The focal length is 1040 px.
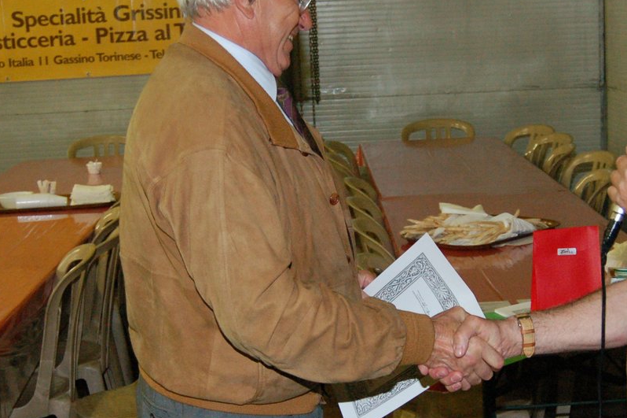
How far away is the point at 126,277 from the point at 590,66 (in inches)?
276

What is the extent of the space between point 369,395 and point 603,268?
2.23 ft

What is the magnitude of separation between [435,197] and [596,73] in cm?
372

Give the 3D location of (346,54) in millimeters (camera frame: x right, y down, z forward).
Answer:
(269, -1257, 8500)

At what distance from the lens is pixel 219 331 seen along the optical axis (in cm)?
203

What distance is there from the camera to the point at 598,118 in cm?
854

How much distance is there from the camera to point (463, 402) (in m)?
3.58

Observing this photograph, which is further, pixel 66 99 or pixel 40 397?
pixel 66 99

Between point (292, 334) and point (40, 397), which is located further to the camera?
point (40, 397)

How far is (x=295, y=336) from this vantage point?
1894 mm

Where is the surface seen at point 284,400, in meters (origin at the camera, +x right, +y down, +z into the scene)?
(-0.06, 0.38, 2.09)

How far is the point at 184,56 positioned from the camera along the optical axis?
6.74 ft

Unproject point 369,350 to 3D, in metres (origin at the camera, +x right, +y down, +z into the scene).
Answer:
(0.11, 0.28, 2.02)

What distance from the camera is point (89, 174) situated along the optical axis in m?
6.33

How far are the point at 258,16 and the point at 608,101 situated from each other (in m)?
6.84

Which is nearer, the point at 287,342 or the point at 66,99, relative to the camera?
the point at 287,342

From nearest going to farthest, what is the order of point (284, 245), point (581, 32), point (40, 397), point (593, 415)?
1. point (284, 245)
2. point (40, 397)
3. point (593, 415)
4. point (581, 32)

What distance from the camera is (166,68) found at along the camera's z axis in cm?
207

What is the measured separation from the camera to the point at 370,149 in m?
7.35

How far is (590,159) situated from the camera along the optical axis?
6.15 m

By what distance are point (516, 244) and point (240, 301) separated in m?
2.53

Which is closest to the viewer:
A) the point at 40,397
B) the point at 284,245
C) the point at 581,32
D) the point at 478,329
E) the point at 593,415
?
the point at 284,245

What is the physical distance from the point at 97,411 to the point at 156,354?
1.77m
